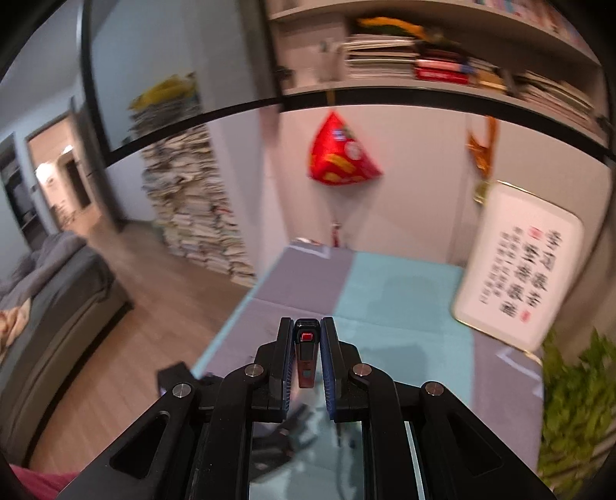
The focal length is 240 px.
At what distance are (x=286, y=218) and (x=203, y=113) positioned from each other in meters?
0.461

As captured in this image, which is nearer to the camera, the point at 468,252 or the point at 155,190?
the point at 468,252

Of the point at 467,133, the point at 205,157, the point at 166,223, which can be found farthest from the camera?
the point at 166,223

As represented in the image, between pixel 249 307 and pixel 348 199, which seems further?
pixel 348 199

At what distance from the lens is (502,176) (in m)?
0.432

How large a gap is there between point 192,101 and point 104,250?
8.949 ft

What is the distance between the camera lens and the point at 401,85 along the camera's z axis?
44.5 centimetres

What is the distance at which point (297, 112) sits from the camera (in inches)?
23.28

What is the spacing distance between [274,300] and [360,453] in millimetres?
313

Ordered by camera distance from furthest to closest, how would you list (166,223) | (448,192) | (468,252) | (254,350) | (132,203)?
1. (132,203)
2. (166,223)
3. (468,252)
4. (448,192)
5. (254,350)

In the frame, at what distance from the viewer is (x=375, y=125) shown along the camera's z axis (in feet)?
1.728

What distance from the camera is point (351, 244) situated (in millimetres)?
796

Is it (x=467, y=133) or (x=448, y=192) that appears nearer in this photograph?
(x=467, y=133)

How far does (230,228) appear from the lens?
3.596 feet

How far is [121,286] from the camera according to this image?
1.107 m

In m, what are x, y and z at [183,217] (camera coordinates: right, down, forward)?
(-0.733, -0.201, 1.252)

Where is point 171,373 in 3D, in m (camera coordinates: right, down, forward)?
(-0.113, 0.100, 0.152)

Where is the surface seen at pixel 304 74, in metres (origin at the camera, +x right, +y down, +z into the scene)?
(-0.009, -0.535, 0.580)

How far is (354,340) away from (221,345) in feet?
0.754

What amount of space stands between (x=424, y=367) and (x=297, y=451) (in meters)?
0.218

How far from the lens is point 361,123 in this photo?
1.771 feet

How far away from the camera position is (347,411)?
6.4 cm

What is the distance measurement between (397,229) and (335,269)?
30.1cm
